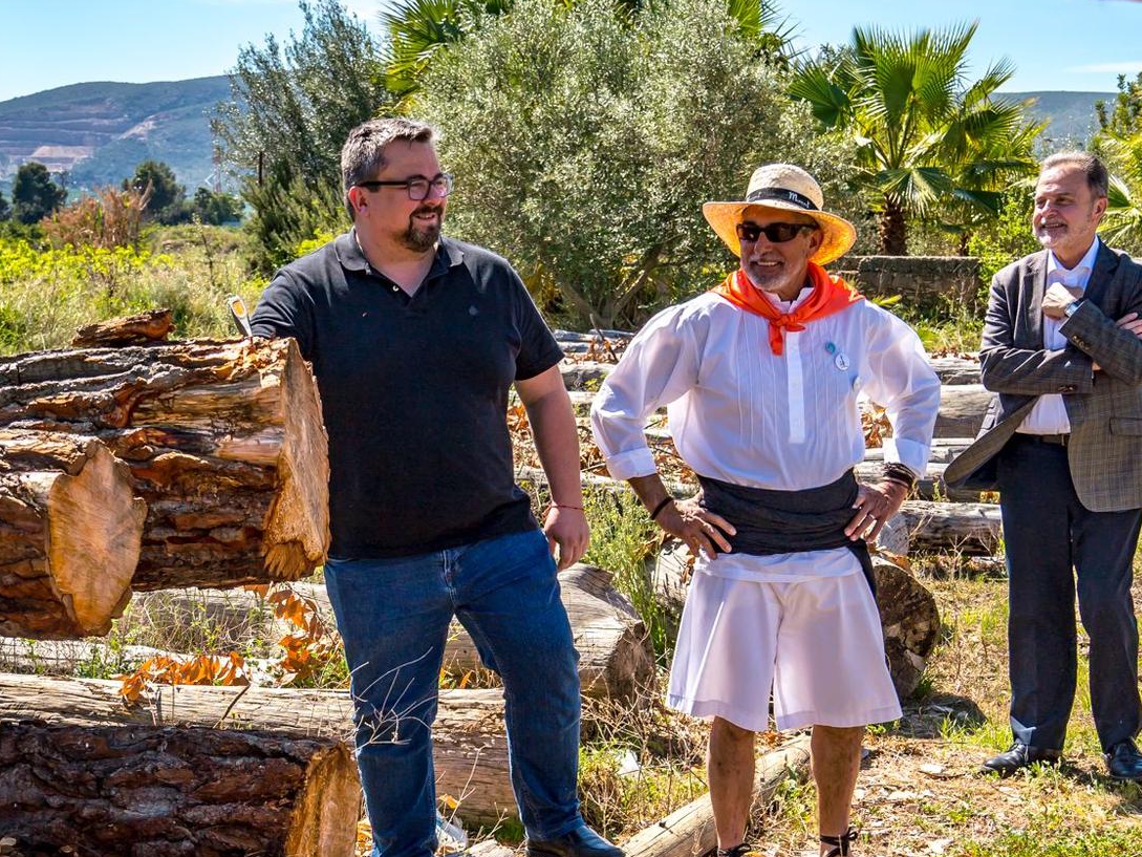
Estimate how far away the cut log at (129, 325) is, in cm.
363.1
